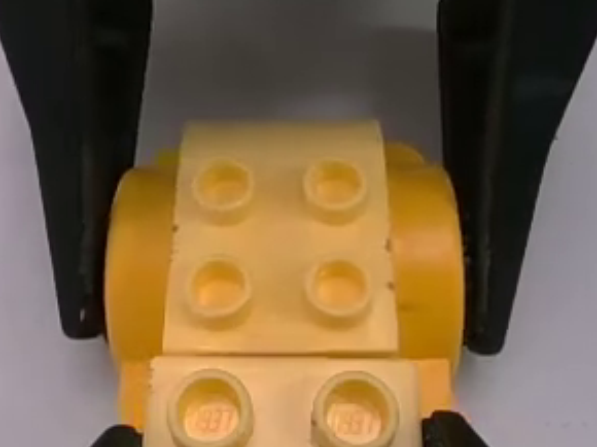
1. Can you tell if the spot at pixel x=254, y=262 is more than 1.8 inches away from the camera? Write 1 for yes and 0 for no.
1
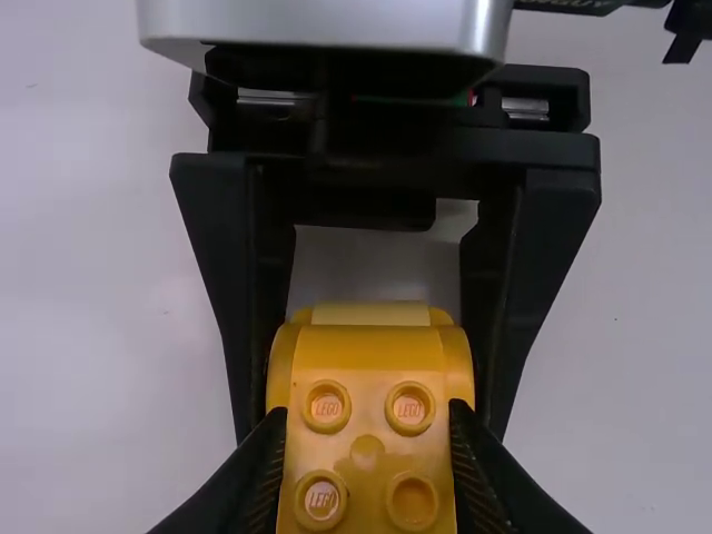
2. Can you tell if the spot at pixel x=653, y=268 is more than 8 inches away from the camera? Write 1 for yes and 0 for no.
0
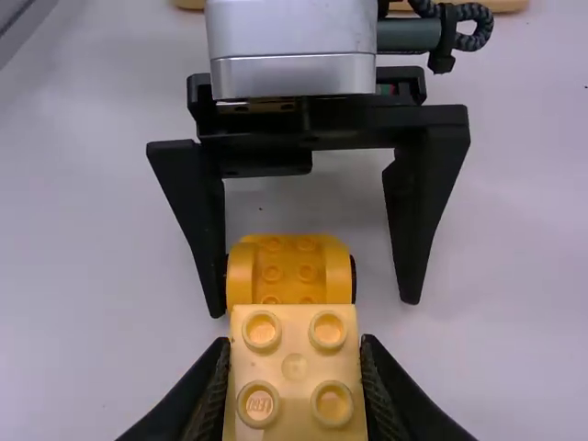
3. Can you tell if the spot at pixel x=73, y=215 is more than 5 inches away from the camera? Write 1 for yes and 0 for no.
1
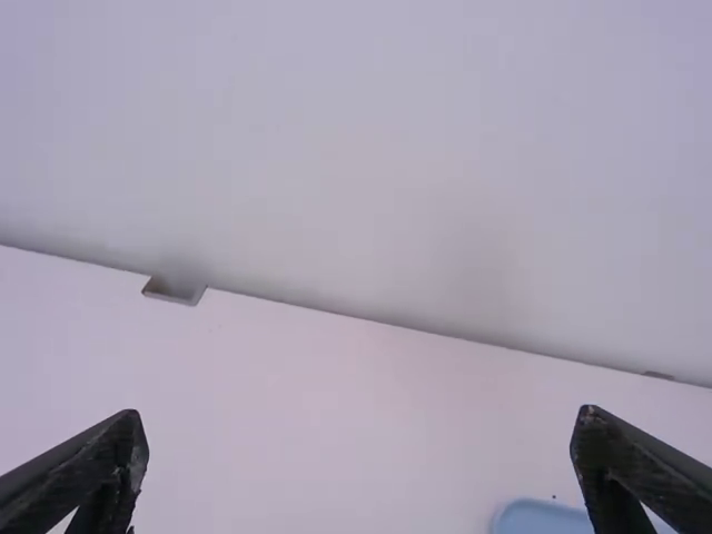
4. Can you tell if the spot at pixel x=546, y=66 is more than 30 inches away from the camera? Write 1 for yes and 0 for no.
0
